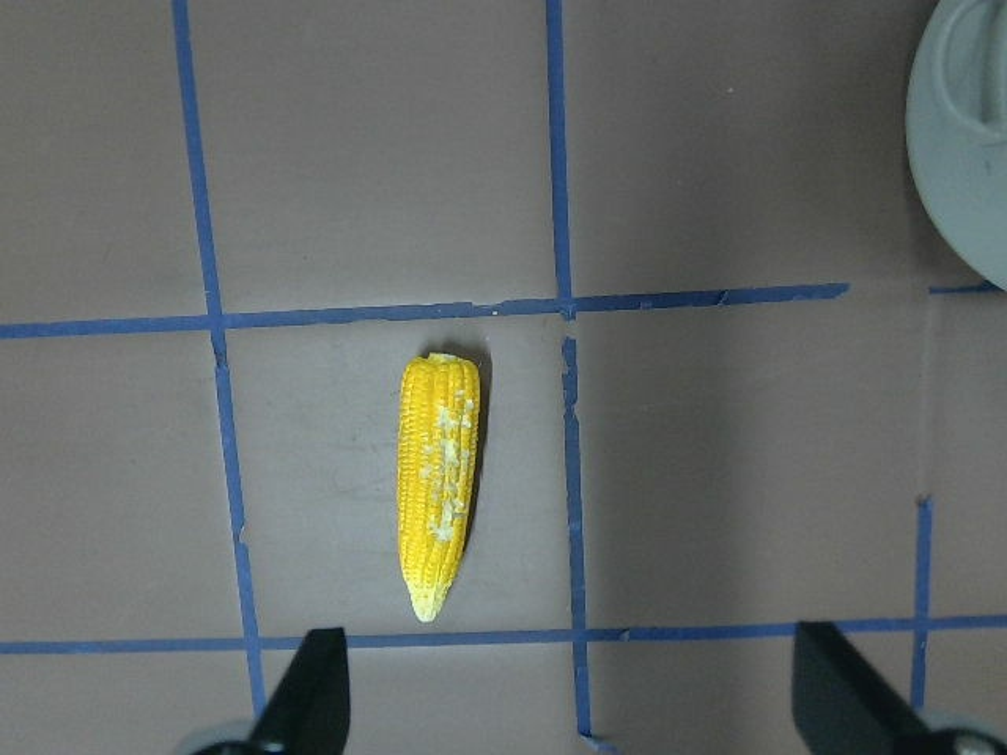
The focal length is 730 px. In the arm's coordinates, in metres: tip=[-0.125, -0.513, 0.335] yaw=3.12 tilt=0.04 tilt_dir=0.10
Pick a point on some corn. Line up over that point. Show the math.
Corn: at (438, 412)
Going straight down, the gripper lands at: (547, 407)
Offset right in the image: about -0.068 m
Offset up in the image: about 0.004 m
Image right, in the arm's axes = (cos(yaw), sin(yaw)) = (cos(3.12), sin(3.12)) = (-1.000, 0.022)
Image up, in the arm's axes = (-sin(yaw), cos(yaw)) = (-0.022, -1.000)
Move = offset right * image right + offset up * image up = -0.068 * (-1.000, 0.022) + 0.004 * (-0.022, -1.000) = (0.068, -0.005) m
Goal = tip + move = (-0.125, -0.513) + (0.068, -0.005) = (-0.057, -0.518) m
Length of the move = sqrt(0.068^2 + (-0.005)^2) = 0.068 m
Lined up already (within 0.02 m)? 0.068 >= 0.02, so no
